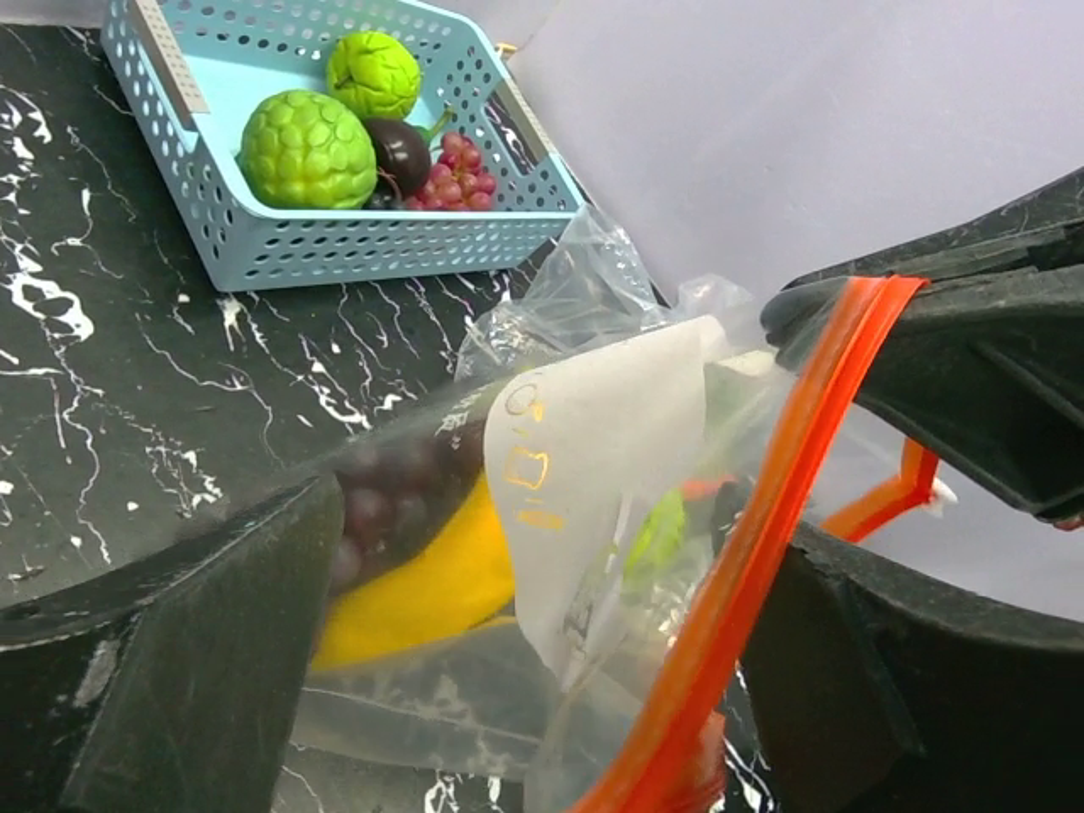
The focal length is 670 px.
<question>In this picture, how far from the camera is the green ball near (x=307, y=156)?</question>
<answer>13.4 in</answer>
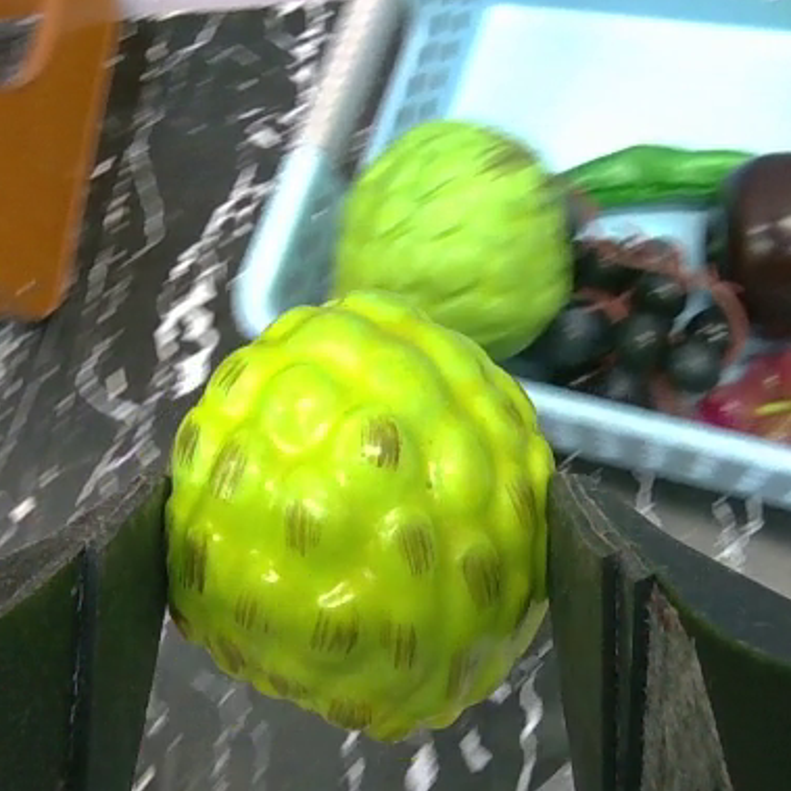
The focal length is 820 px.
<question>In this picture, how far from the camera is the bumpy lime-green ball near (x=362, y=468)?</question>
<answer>4.6 in</answer>
